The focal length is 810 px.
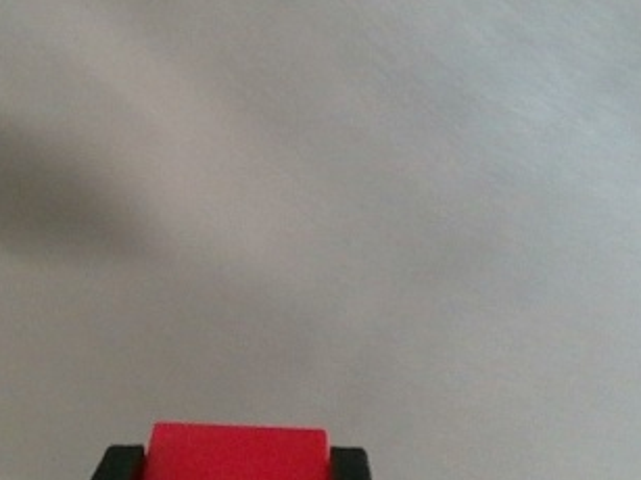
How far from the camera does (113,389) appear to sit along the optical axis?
0.820 feet

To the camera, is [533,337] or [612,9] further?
[533,337]

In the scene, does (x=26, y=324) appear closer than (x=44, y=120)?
No

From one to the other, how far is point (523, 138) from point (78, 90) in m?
0.118

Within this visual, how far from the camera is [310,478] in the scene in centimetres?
15.0

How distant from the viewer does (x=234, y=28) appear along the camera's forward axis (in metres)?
0.195

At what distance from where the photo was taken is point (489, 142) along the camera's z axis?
0.222m

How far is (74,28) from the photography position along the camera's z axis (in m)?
0.190

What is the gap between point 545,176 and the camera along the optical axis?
0.756ft

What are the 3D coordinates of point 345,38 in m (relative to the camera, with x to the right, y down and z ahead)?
(0.006, -0.050, 0.201)

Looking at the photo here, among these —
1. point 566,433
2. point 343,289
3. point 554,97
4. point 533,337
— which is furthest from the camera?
point 566,433

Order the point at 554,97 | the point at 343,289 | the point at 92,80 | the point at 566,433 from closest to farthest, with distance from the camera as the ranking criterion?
1. the point at 92,80
2. the point at 554,97
3. the point at 343,289
4. the point at 566,433

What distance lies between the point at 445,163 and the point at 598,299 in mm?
74

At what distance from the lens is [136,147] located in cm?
20.8

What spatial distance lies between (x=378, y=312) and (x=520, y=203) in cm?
5.3

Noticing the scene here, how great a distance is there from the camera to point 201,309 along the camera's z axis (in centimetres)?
23.8

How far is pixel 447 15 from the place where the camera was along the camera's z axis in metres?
0.201

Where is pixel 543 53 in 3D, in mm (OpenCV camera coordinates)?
(58, -48, 210)

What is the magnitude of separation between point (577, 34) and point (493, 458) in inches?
6.02

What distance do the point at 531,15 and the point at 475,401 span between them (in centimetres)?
13.1

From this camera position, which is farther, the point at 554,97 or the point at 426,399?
the point at 426,399

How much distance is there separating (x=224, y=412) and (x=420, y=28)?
135 mm

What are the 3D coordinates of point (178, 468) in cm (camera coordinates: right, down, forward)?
(-2.6, 4.2, 15.0)
